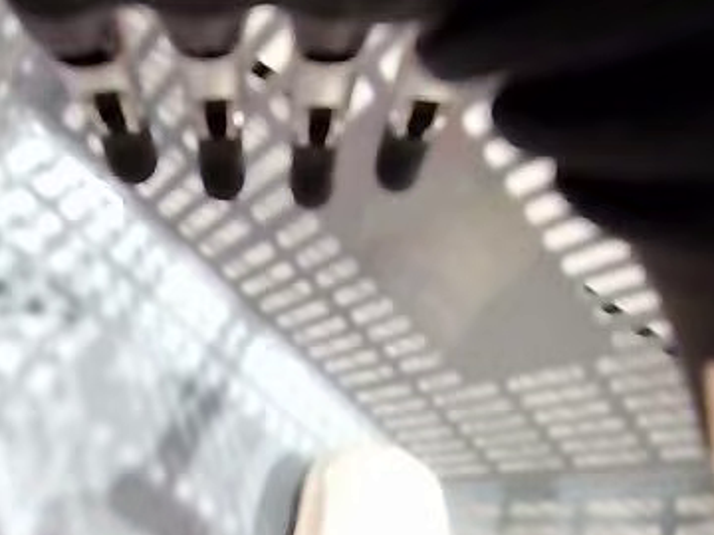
Guess how far the point at (663,290) is from the lens.
1) 11 in
2) 2 in
3) 6 in
4) 3 in
Answer: 4)
Give the depth of the point at (191,197) relative to the camera.
1) 3 in
2) 1 in
3) 5 in
4) 11 in
Answer: 4)
The point at (342,405) or the point at (68,284), farther from camera?
1) the point at (342,405)
2) the point at (68,284)
Answer: 1)
What depth does the camera see the point at (16,288) at?
1) 5 in
2) 9 in
Answer: 2)
